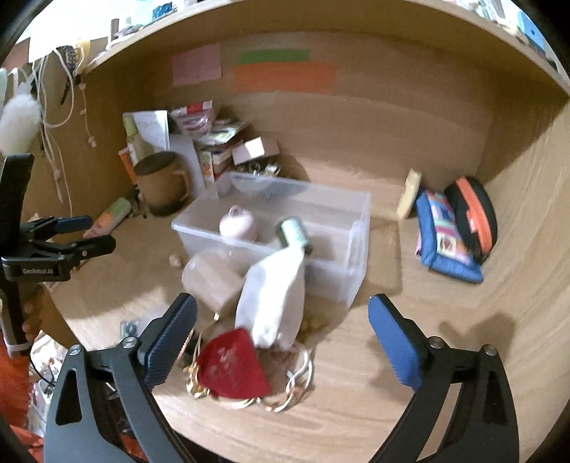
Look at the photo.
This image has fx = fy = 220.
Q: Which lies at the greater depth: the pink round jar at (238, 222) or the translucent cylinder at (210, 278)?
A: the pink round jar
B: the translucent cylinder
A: A
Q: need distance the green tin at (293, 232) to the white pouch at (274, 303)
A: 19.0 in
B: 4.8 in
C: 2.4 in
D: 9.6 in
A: B
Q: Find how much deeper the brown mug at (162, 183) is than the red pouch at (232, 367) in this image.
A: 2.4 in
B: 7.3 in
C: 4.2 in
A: B
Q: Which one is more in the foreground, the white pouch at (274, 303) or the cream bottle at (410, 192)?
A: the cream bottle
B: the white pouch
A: B
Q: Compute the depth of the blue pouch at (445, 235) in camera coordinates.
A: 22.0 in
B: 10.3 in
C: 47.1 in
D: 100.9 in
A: B
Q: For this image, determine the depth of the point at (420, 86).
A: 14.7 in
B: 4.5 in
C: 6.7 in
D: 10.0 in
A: D
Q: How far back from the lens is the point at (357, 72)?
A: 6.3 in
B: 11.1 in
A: B
